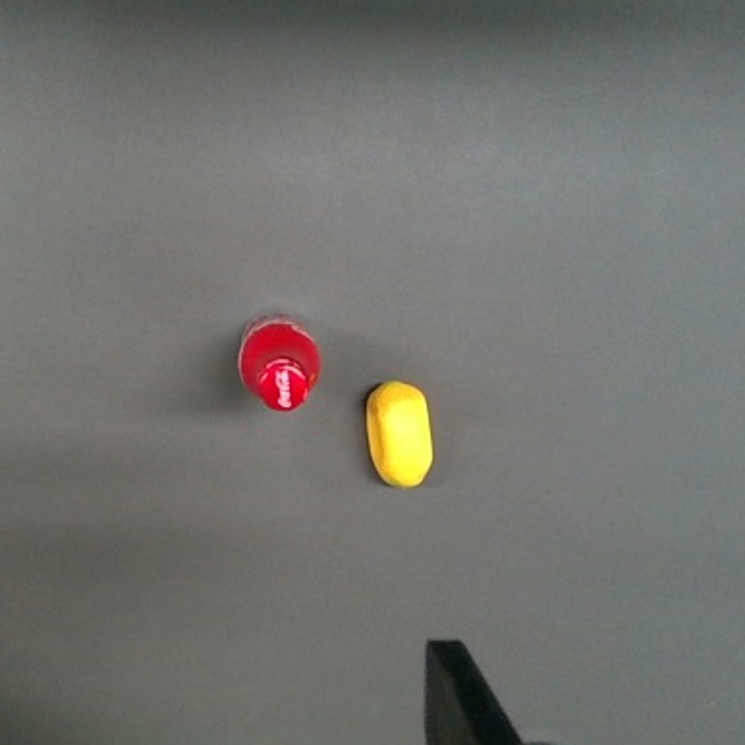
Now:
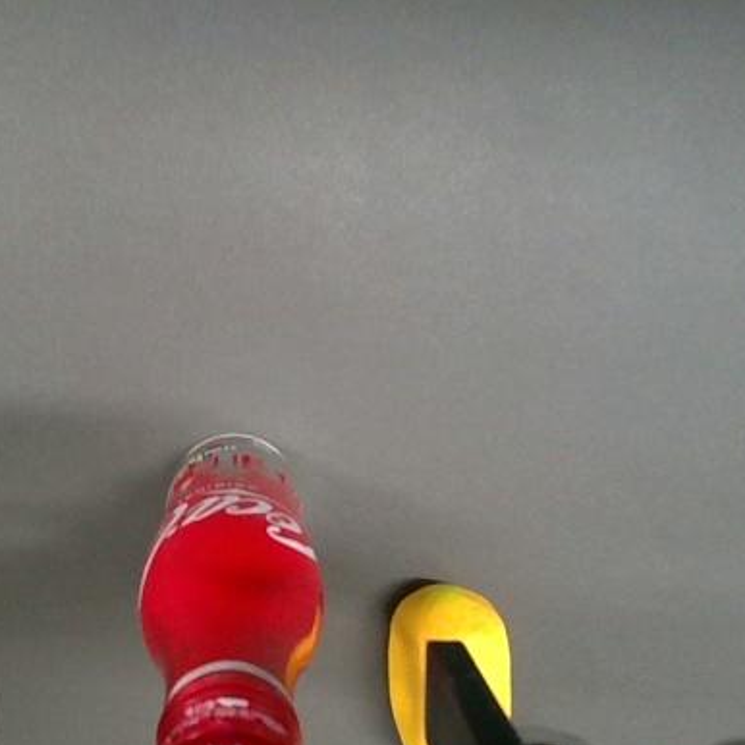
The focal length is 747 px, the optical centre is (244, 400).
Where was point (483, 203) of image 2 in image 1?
[397, 175]
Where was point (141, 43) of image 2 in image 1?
[211, 109]
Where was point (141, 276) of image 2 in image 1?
[220, 230]
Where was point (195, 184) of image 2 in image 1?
[244, 179]
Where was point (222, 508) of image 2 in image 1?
[273, 322]
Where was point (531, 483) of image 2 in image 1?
[438, 325]
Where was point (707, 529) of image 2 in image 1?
[539, 344]
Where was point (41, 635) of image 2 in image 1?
[180, 429]
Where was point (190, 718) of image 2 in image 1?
[269, 366]
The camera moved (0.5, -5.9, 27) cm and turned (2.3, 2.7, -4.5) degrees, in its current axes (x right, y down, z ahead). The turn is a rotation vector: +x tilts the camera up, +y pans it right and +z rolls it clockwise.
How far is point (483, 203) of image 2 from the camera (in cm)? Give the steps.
Match in image 1: (397, 175)
Lens distortion: small
Corrected for the turn = (397, 175) rotated by (-2.3, -2.7, 4.5) degrees = (375, 220)
Shift in x = 375 − 483 = -108 px
Pixels from centre = 375 − 244 = 131 px
Depth = (focal length × move right − pixels from centre × move ahead) / shift = (747 × 0.5 − 131 × 27) / (-108) = (373.5 − 3537) / (-108) = -3163.5 / (-108) = 29.3 cm
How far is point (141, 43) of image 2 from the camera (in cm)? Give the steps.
Match in image 1: (211, 109)
Lens distortion: small
Corrected for the turn = (211, 109) rotated by (-2.3, -2.7, 4.5) degrees = (198, 139)
Shift in y = 139 − 43 = 96 px
Pixels from centre = 139 − 400 = -261 px
Depth = (focal length × move down − pixels from centre × move ahead) / shift = (747 × (-5.9) − (-261) × 27) / 96 = (-4407.3 − (-7047)) / 96 = 2639.7 / 96 = 27.5 cm
